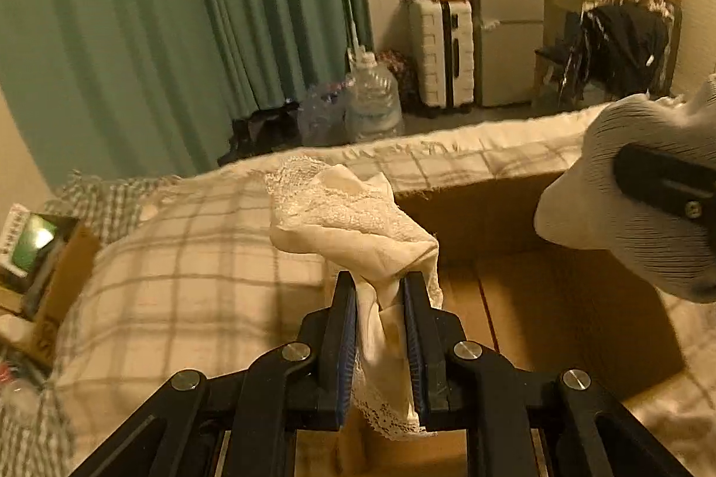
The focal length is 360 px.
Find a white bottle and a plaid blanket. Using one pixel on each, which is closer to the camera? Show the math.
White bottle: at (373, 114), depth ≈ 159.2 cm
Plaid blanket: at (197, 288), depth ≈ 26.5 cm
Comparison: 26.5 < 159.2
Closer to the camera: plaid blanket
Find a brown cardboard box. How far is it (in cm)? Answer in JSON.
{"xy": [76, 260], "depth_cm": 33.2}
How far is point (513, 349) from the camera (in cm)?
26.0
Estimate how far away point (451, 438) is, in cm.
21.5
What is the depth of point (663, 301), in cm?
17.2
